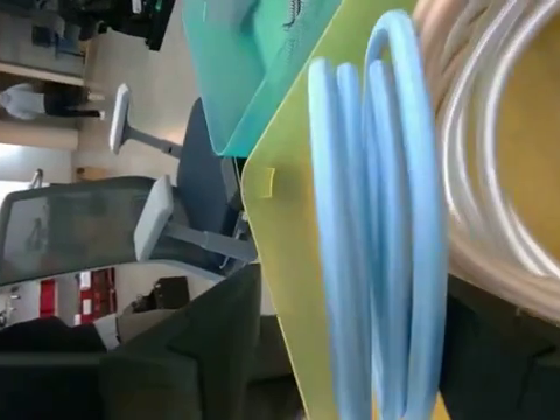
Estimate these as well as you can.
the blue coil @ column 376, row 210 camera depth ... 8.2 cm
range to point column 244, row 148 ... 26.3 cm
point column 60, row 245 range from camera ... 110.0 cm
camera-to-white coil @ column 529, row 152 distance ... 15.5 cm
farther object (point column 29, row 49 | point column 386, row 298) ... Point column 29, row 49
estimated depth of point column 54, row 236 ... 112.6 cm
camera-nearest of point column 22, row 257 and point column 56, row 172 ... Point column 22, row 257
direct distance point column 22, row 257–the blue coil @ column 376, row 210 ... 120.7 cm
